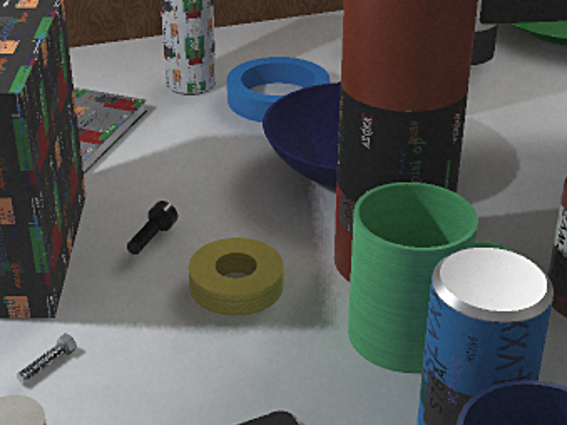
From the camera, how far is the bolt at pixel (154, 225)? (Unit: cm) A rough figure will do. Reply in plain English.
Maybe 79 centimetres.
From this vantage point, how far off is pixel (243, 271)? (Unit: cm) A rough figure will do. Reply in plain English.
Roughly 76 centimetres from the viewpoint.
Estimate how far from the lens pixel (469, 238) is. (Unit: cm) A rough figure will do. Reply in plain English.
The depth is 63 centimetres.
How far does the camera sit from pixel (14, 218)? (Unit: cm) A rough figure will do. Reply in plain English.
Maybe 66 centimetres.
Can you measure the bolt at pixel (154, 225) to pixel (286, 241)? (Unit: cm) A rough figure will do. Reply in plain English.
I get 11 centimetres.
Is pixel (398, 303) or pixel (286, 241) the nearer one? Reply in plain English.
It's pixel (398, 303).
